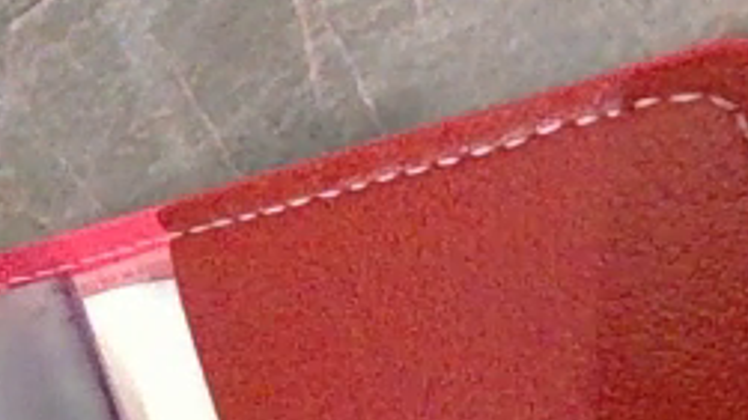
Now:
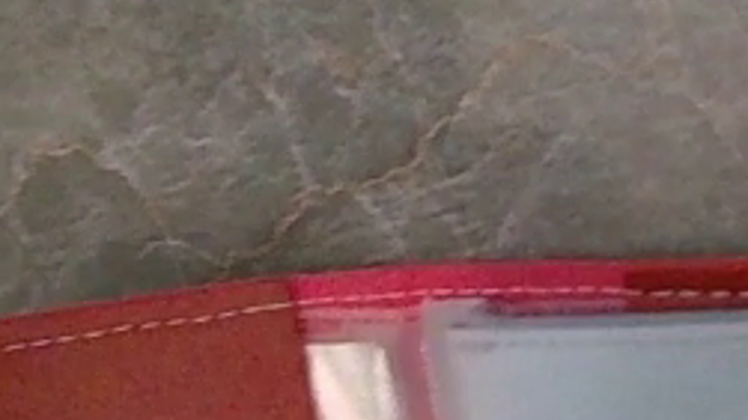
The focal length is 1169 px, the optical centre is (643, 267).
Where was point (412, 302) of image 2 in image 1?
out of view
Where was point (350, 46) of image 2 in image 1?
out of view
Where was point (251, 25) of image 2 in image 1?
out of view
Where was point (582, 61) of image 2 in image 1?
out of view
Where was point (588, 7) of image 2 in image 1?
out of view
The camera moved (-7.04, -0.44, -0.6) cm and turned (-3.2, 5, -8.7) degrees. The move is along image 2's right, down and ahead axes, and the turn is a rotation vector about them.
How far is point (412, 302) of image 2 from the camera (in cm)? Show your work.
Match in image 1: out of view, so can't triangulate
Depth ≈ 12.6 cm
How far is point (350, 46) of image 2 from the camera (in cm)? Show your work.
Match in image 1: out of view, so can't triangulate
Depth ≈ 12.3 cm
